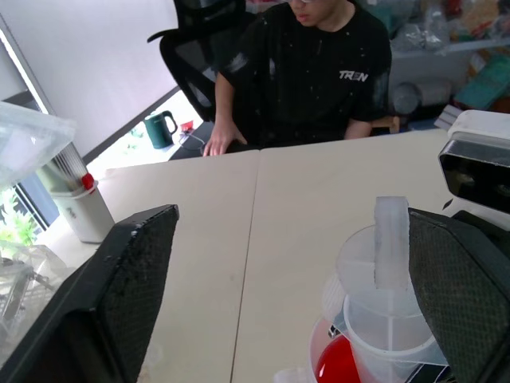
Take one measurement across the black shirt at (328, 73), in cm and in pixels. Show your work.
Physical span ≈ 47.5 cm
Edges: (221, 73), (388, 73)
Span in the image = 388 − 221 = 167 px
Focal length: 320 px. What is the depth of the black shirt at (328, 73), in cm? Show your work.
Depth = focal length × physical span ÷ span in the image = 320 × 47.5 ÷ 167 = 91.0 cm
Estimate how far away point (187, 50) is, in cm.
104.3
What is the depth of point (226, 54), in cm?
109.3
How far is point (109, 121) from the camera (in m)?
1.10
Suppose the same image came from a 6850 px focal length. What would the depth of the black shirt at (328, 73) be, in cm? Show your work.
Depth = focal length × physical span ÷ span in the image = 6850 × 47.5 ÷ 167 = 1948.4 cm
